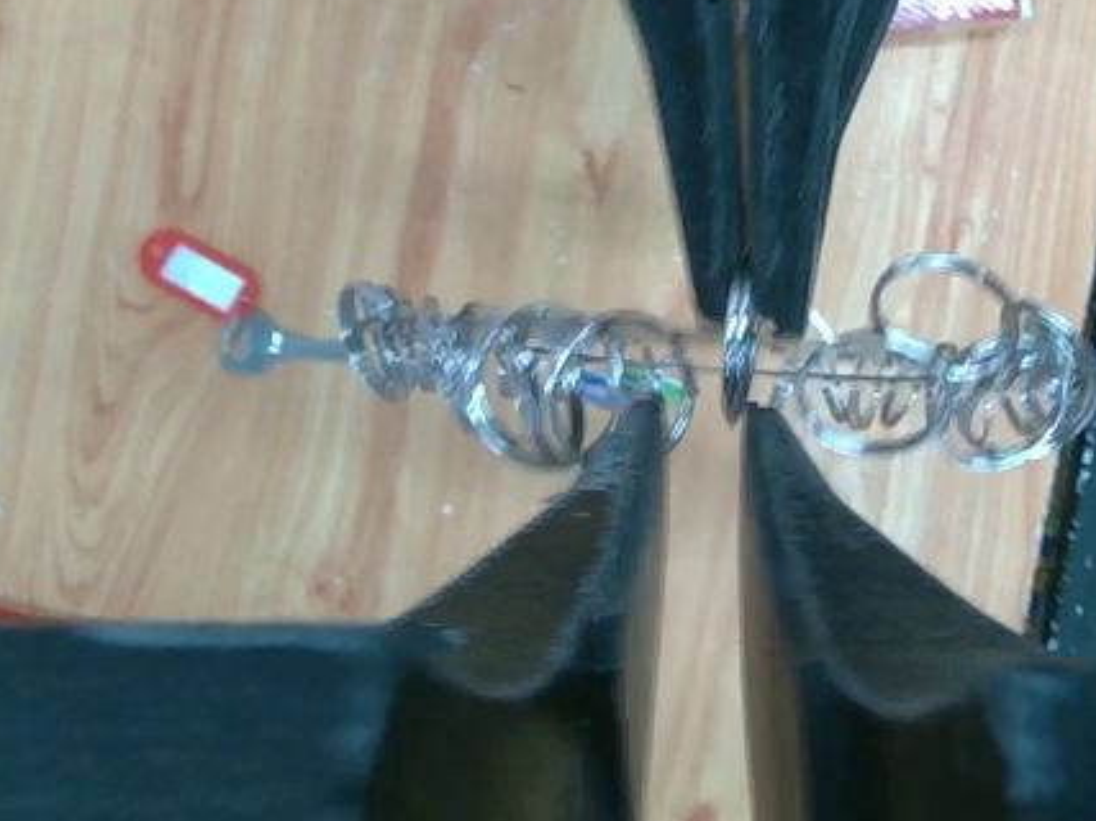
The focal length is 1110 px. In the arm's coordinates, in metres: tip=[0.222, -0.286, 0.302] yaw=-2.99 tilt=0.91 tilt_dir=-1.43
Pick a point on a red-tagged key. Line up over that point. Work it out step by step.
Red-tagged key: at (198, 273)
Where the gripper would land: (690, 357)
Gap right in the picture ≈ -0.190 m
Gap up in the picture ≈ 0.030 m
Picture right, in the arm's axes = (cos(yaw), sin(yaw)) = (cos(-2.99), sin(-2.99)) = (-0.989, -0.151)
Picture up, in the arm's axes = (-sin(yaw), cos(yaw)) = (0.151, -0.989)
Move = gap right × picture right + gap up × picture up = -0.190 × (-0.989, -0.151) + 0.030 × (0.151, -0.989) = (0.192, -0.001) m
New position = tip + move = (0.222, -0.286) + (0.192, -0.001) = (0.414, -0.287) m
Distance to move = √(0.192² + (-0.001)²) = 0.192 m
Lined up to begin with (within 0.02 m)? 0.192 ≥ 0.02, so no
